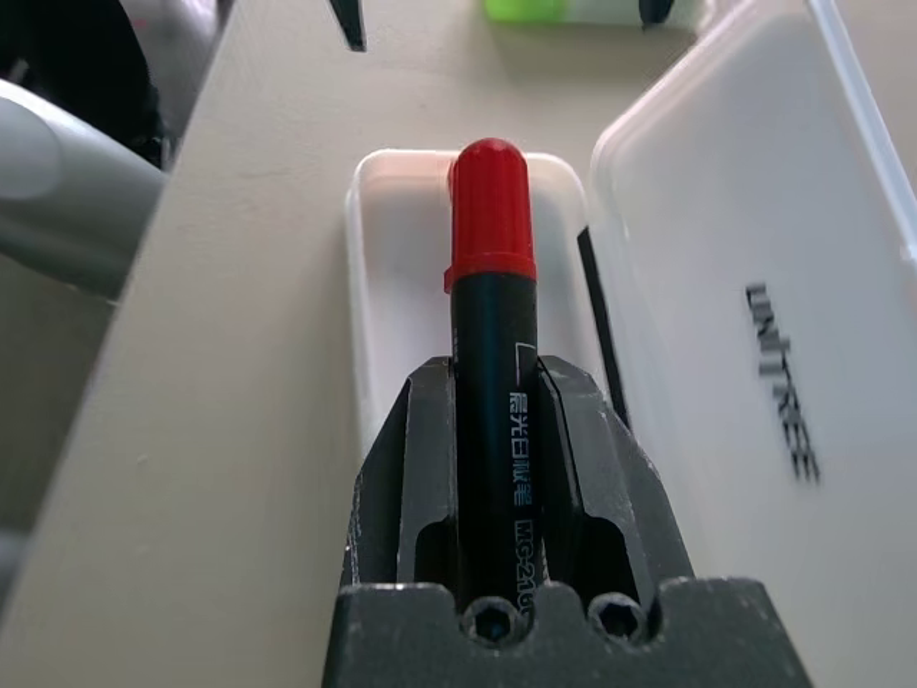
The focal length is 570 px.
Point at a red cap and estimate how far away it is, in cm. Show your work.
Position in the image: (489, 178)
Endpoints: (453, 216), (528, 210)
Size in pixels = sqrt((528 - 453)^2 + (216 - 210)^2) = 75 px
Actual size: about 1.7 cm
Distance = focal length * actual size / size in pixels = 570 * 1.7 / 75 = 12.9 cm
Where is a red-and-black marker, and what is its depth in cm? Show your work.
Position in the image: (492, 273)
Endpoints: (455, 377), (537, 375)
Size in pixels = sqrt((537 - 455)^2 + (377 - 375)^2) = 82 px
Actual size: about 1.6 cm
Distance = focal length * actual size / size in pixels = 570 * 1.6 / 82 = 11.1 cm
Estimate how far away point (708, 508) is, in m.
0.157
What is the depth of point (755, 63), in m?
0.142
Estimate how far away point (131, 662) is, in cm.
14.8
